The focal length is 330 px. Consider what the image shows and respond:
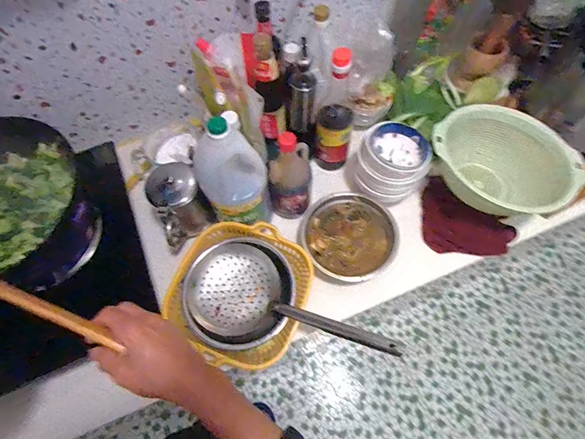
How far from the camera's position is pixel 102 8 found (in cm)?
60.0

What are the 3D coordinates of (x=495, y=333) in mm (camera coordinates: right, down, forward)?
(886, 498, 1441)

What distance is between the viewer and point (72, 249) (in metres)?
0.586

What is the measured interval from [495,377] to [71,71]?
5.736 ft

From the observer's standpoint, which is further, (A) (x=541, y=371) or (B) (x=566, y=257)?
(B) (x=566, y=257)

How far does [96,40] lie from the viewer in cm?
63.5

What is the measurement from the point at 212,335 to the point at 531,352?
1470 mm

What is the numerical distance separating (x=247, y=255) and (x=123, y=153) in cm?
38.7

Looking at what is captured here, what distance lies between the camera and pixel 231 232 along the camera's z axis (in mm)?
636

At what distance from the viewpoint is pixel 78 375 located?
615mm

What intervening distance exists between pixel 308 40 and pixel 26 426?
35.95 inches

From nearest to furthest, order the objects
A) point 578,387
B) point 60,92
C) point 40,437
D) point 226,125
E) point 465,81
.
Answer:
point 226,125
point 40,437
point 60,92
point 465,81
point 578,387

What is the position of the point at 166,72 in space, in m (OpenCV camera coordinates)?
(-0.286, -0.334, 0.753)

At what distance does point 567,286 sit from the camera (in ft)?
5.081

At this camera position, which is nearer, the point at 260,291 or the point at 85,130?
the point at 260,291

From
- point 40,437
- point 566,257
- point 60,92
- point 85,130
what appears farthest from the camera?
point 566,257

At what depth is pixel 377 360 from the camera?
139.0cm

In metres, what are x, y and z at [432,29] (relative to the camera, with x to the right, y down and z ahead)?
(0.337, -0.458, 0.805)

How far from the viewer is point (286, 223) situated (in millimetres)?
722

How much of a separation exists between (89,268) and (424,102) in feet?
2.662

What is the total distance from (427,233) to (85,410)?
770mm

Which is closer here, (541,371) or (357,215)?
(357,215)

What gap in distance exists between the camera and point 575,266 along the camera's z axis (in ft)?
5.231
